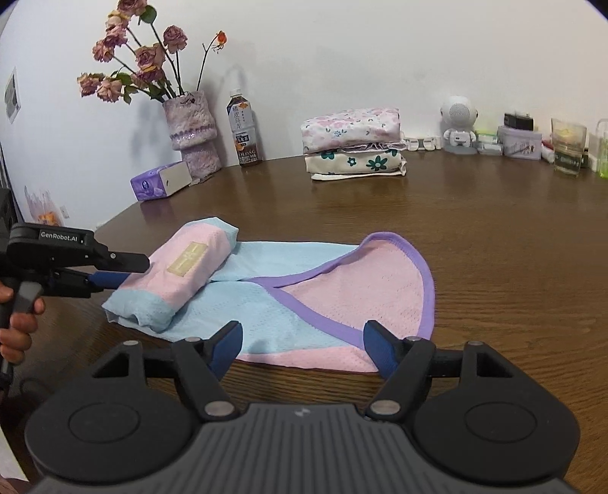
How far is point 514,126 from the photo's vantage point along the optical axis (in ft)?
1.52

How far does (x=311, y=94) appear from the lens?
0.63 m

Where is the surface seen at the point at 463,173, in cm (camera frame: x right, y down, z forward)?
(27.3, -14.2, 41.6)

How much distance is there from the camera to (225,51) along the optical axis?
613 millimetres

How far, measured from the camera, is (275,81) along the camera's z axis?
63.5 centimetres

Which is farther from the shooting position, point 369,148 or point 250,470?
point 369,148

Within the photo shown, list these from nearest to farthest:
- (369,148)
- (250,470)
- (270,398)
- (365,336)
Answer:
(250,470)
(365,336)
(270,398)
(369,148)

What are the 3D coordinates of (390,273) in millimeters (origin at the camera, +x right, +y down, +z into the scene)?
(73, 14, 230)

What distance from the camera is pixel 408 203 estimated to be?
0.35m

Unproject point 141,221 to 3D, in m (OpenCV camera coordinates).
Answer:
(-0.333, -0.072, 0.514)

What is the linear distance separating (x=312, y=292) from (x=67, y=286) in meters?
0.25

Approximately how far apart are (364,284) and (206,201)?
0.40 meters

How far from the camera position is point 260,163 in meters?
0.72

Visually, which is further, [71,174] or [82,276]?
[71,174]

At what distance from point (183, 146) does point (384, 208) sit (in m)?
0.59

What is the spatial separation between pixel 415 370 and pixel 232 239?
0.25 metres

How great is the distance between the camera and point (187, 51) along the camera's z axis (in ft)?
2.07

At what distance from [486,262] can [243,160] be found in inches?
25.26

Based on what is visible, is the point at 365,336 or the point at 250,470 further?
the point at 365,336

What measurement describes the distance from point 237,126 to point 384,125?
41.4 cm

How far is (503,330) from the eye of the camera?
156mm

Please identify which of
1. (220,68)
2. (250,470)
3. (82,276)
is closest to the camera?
(250,470)

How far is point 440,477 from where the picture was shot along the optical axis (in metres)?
0.03
